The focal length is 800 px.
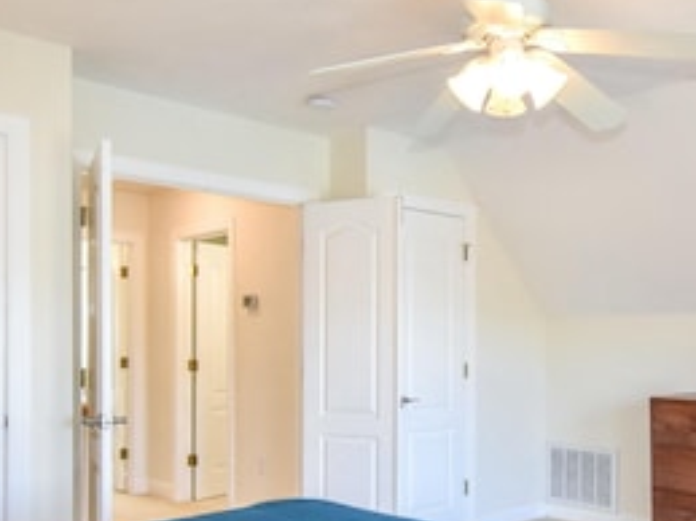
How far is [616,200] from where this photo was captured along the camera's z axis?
14.7ft

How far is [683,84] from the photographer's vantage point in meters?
3.65

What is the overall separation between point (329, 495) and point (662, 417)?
195 cm

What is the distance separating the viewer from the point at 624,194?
443cm

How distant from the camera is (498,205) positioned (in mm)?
5095

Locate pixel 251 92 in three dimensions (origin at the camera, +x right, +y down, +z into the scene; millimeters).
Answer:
(-454, -811, 4147)

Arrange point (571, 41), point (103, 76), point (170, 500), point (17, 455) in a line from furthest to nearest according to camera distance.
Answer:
1. point (170, 500)
2. point (103, 76)
3. point (17, 455)
4. point (571, 41)

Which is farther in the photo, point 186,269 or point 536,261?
point 186,269

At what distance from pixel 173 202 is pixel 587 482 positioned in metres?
3.85

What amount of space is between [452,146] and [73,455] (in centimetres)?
276

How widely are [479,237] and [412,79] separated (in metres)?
1.63

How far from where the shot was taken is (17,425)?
3.40m

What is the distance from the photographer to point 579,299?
5254 millimetres

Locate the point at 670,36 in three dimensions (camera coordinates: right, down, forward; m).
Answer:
(0.91, -0.63, 2.24)

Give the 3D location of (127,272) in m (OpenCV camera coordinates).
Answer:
(-1.80, 0.13, 6.97)

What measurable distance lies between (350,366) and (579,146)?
1.76 metres

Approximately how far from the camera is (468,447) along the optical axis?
15.5 ft

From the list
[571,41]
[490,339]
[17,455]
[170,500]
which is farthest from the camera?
[170,500]

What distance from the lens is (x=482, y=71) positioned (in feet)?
8.54

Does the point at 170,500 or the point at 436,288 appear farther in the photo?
the point at 170,500

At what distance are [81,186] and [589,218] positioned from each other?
2.77 m

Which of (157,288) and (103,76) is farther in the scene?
(157,288)

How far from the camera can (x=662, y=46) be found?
7.63 ft
